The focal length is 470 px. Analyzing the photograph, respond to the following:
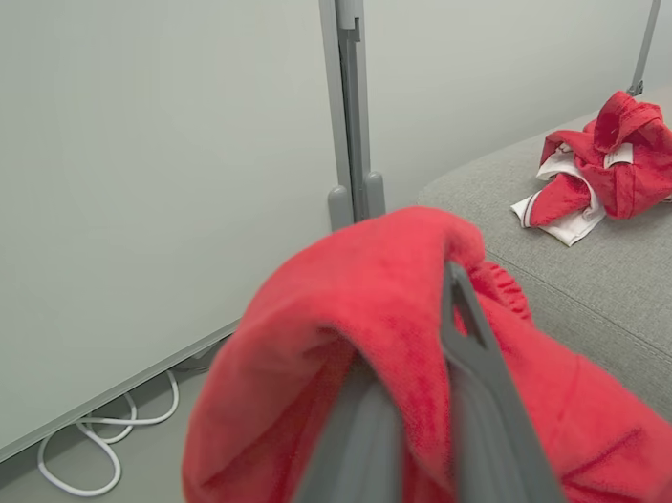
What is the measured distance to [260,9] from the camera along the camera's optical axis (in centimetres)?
61.6

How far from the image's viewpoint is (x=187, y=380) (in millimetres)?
817

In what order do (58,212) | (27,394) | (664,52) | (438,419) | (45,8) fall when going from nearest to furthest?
(438,419) → (45,8) → (58,212) → (27,394) → (664,52)

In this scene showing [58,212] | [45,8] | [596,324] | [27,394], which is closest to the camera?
[596,324]

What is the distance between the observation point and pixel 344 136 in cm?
77.6

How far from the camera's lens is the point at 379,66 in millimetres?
751

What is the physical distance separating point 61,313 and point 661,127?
70.3cm

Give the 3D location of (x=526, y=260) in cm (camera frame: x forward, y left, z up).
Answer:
(43.0, -18.6, -0.9)

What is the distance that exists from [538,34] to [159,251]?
0.851 m

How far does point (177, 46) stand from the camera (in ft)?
1.909

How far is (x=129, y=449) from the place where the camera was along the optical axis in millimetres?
731

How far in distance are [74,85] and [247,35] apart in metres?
0.204

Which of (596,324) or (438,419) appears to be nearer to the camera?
(438,419)

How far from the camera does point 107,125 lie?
1.904ft

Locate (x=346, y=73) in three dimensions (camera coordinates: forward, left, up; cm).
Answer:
(73.0, -1.8, 27.8)

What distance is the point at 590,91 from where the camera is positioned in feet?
3.788

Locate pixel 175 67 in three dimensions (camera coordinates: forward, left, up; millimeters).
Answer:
(590, 184, 217)

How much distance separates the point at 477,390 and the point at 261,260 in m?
0.732

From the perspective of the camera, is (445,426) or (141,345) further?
(141,345)

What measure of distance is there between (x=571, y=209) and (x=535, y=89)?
71.9cm

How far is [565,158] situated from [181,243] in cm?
51.4

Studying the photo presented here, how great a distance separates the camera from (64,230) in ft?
1.979

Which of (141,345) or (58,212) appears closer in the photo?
(58,212)
